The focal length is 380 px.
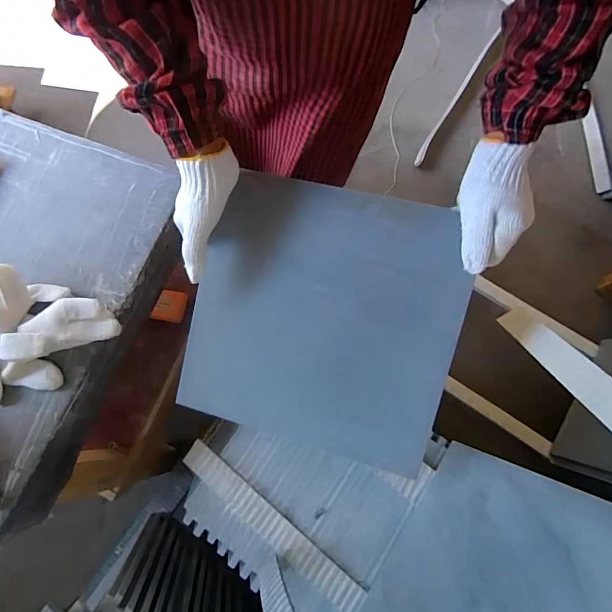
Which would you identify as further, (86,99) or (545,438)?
(86,99)

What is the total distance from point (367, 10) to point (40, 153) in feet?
1.55

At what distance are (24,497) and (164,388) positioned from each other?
12.69 inches

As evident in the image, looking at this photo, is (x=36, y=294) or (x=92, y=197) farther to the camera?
(x=92, y=197)

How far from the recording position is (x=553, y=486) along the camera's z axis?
0.39 metres

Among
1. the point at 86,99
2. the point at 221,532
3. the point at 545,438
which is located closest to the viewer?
the point at 221,532

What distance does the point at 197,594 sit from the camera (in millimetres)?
672

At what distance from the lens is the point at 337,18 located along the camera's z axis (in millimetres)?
365

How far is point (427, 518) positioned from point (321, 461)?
0.496ft

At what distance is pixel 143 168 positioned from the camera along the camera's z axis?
51.4 centimetres

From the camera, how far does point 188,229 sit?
0.38 meters

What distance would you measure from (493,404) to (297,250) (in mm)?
656

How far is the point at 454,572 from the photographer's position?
17.08 inches

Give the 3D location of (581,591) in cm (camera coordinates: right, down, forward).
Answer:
(20.8, 21.6, 31.7)

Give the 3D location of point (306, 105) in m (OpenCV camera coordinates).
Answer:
(-0.001, -0.274, 0.503)

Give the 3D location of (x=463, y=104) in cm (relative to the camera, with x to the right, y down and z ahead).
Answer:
(52.8, -68.2, 128.6)

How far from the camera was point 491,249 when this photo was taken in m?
0.40

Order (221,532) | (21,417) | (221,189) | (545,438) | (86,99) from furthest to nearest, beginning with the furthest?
(86,99), (545,438), (221,532), (21,417), (221,189)

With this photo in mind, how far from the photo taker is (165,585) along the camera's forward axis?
62.7 cm

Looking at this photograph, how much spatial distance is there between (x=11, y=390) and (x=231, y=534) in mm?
349

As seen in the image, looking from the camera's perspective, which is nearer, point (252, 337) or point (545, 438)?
point (252, 337)

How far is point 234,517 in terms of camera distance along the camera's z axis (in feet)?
1.80

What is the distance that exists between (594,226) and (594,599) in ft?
3.77
